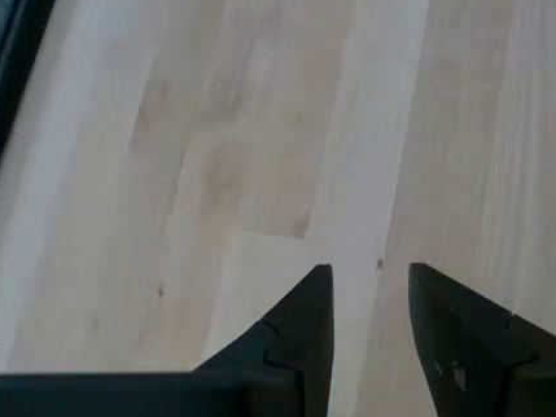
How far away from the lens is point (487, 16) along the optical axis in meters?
0.227

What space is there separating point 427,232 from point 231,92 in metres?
0.155

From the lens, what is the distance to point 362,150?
0.788 feet

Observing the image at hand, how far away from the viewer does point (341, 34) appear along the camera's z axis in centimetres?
26.0

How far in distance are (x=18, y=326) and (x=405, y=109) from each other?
295mm

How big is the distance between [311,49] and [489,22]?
10.7 centimetres

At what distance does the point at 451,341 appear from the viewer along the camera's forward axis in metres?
0.074

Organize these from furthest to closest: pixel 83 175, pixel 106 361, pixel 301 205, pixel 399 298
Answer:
pixel 83 175
pixel 106 361
pixel 301 205
pixel 399 298

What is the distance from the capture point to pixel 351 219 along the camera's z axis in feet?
0.771

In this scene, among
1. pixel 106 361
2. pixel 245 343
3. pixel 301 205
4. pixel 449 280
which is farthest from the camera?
pixel 106 361

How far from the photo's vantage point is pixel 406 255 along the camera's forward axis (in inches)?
8.67

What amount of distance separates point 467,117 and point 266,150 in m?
0.120

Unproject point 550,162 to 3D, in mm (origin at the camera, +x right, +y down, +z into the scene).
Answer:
(141, -24, 201)

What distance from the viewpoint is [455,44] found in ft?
0.759

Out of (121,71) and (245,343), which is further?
(121,71)

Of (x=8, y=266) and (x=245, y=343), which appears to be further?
(x=8, y=266)

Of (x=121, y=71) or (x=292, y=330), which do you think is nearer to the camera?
(x=292, y=330)

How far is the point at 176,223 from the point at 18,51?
20.2 cm

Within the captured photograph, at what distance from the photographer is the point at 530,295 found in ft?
0.636

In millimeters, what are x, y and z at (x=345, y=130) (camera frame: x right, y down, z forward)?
(40, -47, 247)

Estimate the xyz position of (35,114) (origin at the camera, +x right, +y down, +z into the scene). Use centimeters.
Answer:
(-18.4, -7.2, 34.4)

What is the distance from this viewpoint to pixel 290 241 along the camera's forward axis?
247mm

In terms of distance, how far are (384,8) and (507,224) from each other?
151 mm
